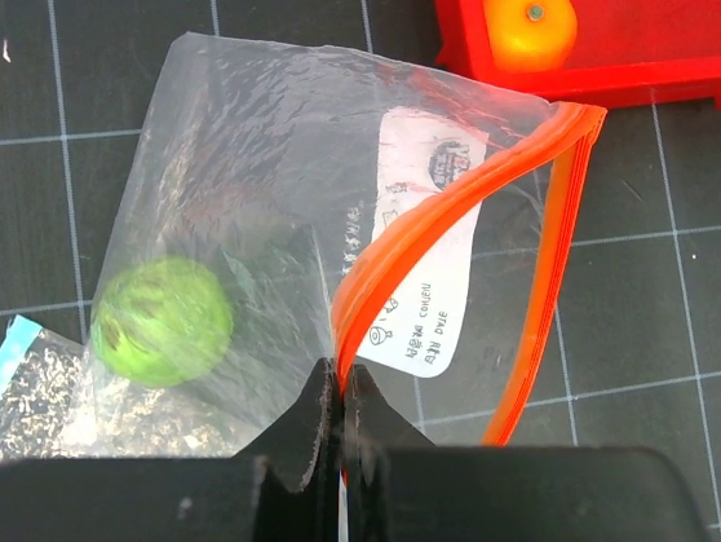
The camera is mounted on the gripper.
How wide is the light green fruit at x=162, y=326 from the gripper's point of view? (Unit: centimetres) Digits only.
8.6
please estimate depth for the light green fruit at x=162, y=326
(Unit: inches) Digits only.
11.8
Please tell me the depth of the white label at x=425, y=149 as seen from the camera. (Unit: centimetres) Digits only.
27.1
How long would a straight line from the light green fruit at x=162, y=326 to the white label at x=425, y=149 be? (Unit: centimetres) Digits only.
18.2
